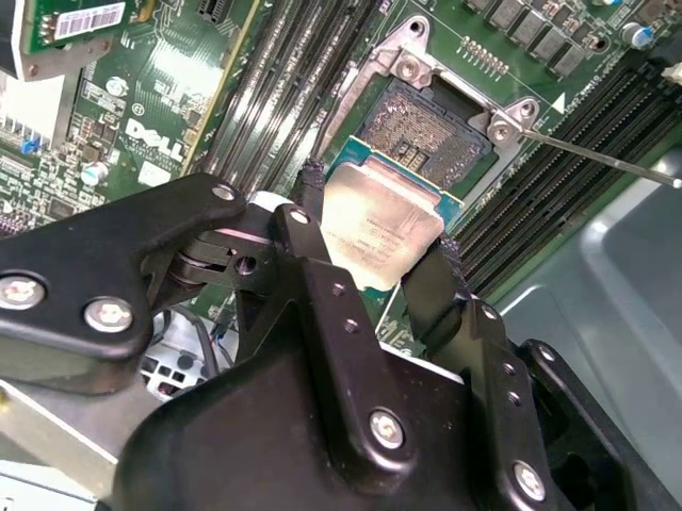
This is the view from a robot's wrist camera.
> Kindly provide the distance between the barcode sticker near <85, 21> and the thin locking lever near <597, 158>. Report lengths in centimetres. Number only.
15.7
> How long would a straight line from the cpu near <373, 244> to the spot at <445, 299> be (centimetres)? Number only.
3.4
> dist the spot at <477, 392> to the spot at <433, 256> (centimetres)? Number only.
6.8
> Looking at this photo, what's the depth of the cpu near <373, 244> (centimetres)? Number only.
15.1
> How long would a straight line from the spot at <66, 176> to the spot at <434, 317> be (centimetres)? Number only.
18.4
